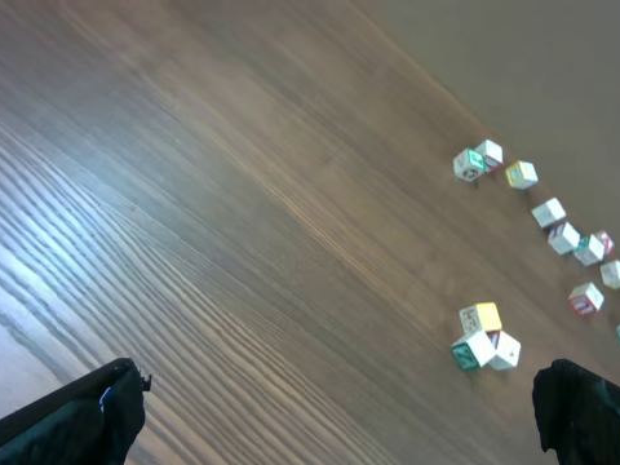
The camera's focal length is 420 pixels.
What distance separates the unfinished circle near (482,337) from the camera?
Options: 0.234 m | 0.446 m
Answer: 0.446 m
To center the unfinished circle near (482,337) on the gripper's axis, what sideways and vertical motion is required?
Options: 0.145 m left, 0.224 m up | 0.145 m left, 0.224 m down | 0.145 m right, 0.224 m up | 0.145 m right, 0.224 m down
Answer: 0.145 m right, 0.224 m down
